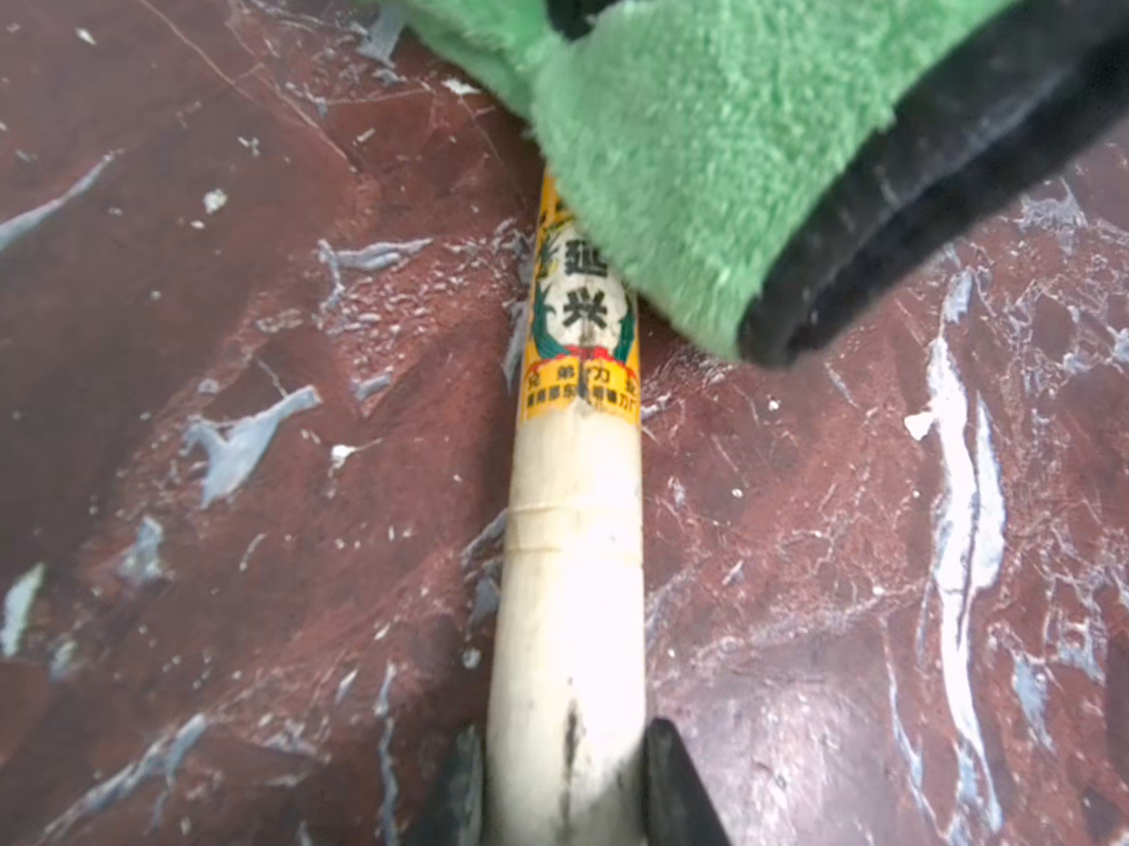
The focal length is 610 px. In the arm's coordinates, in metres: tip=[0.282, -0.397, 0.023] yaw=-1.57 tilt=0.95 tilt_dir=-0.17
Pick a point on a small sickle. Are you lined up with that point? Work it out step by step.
Small sickle: pixel (566, 573)
Spot straight below the gripper: (564, 745)
Error right in the image ≈ -0.003 m
Error up in the image ≈ 0.022 m
Image right, in the arm's axes = (cos(yaw), sin(yaw)) = (cos(-1.57), sin(-1.57)) = (0.001, -1.000)
Image up, in the arm's axes = (-sin(yaw), cos(yaw)) = (1.000, 0.001)
Move = error right × image right + error up × image up = -0.003 × (0.001, -1.000) + 0.022 × (1.000, 0.001) = (0.022, 0.003) m
Goal = tip + move = (0.282, -0.397) + (0.022, 0.003) = (0.304, -0.394) m
Distance to move = √(0.022² + 0.003²) = 0.022 m
Lined up (within 0.02 m)? 0.022 ≥ 0.02, so no
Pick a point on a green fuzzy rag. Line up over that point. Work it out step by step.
Green fuzzy rag: pixel (779, 137)
Spot straight below the gripper: (564, 745)
Error right in the image ≈ 0.018 m
Error up in the image ≈ 0.071 m
Image right, in the arm's axes = (cos(yaw), sin(yaw)) = (cos(-1.57), sin(-1.57)) = (0.001, -1.000)
Image up, in the arm's axes = (-sin(yaw), cos(yaw)) = (1.000, 0.001)
Move = error right × image right + error up × image up = 0.018 × (0.001, -1.000) + 0.071 × (1.000, 0.001) = (0.071, -0.018) m
Goal = tip + move = (0.282, -0.397) + (0.071, -0.018) = (0.353, -0.415) m
Distance to move = √(0.071² + (-0.018)²) = 0.073 m
Lined up to begin with (within 0.02 m)? 0.073 ≥ 0.02, so no
